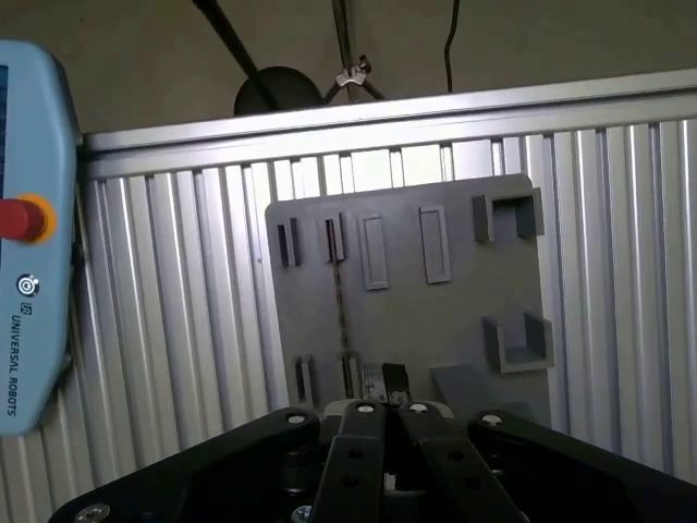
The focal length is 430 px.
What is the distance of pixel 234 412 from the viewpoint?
356mm

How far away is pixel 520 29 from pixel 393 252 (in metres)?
0.99

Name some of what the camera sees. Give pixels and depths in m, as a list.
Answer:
- blue pendant (34, 219): 0.297 m
- slatted table (162, 326): 0.353 m
- grey tray (435, 315): 0.335 m

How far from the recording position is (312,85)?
3.547 feet

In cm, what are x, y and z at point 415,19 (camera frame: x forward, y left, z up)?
(105.2, -16.3, 60.9)

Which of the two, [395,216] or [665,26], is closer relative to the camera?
[395,216]

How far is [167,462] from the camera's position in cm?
9.1

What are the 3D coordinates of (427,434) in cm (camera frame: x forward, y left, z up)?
(10.2, -1.9, -4.0)

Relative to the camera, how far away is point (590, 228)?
332mm

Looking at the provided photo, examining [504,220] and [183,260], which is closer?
[504,220]

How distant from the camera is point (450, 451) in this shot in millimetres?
93

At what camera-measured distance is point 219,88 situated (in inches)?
42.59

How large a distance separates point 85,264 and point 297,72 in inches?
34.62

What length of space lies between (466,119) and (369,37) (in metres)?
0.86

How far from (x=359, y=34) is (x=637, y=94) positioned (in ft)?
2.90

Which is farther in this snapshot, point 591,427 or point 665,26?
point 665,26

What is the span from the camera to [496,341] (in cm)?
30.4

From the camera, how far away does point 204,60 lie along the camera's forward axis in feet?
3.53
